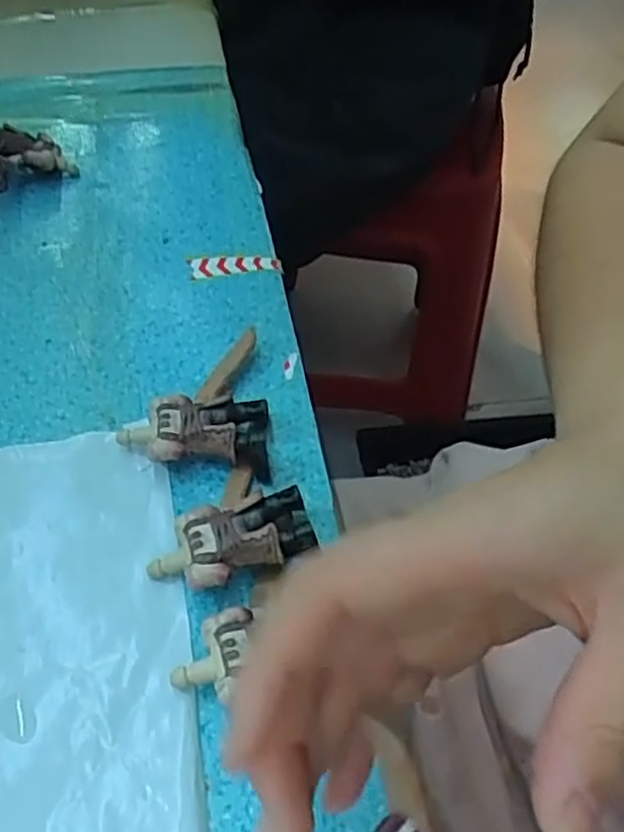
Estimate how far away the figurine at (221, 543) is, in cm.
26.8
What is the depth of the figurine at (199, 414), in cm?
31.4
